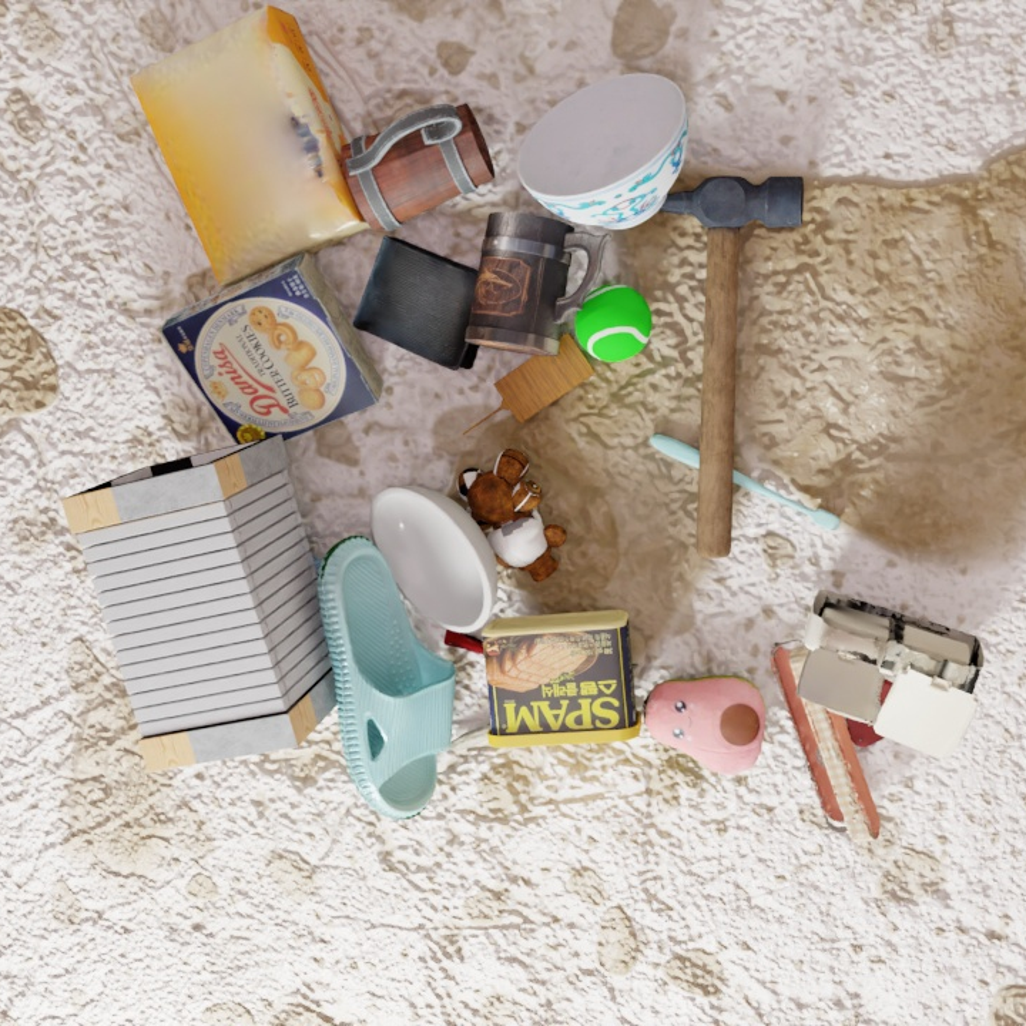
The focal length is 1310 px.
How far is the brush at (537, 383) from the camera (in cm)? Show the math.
Edges: (464, 432), (582, 352)
Actual size across the view ≈ 12.7 cm
Size in pixels = √((582 − 464)² + (432 − 352)²) = 143 px
Distance = focal length × actual size / size in pixels = 1310 × 12.7 / 143 = 116.3 cm
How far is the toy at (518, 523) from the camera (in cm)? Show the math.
Edges: (486, 469), (542, 581)
Actual size across the view ≈ 11.2 cm
Size in pixels = √((542 − 486)² + (581 − 469)²) = 125 px
Distance = focal length × actual size / size in pixels = 1310 × 11.2 / 125 = 117.4 cm
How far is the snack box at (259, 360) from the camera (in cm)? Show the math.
Edges: (204, 395), (349, 320)
Actual size across the view ≈ 14.5 cm
Size in pixels = √((349 − 204)² + (395 − 320)²) = 163 px
Distance = focal length × actual size / size in pixels = 1310 × 14.5 / 163 = 116.5 cm
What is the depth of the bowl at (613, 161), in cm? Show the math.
Edges: (518, 151), (685, 151)
Actual size across the view ≈ 13.7 cm
Size in pixels = 685 − 518 = 167 px
Distance = focal length × actual size / size in pixels = 1310 × 13.7 / 167 = 107.5 cm
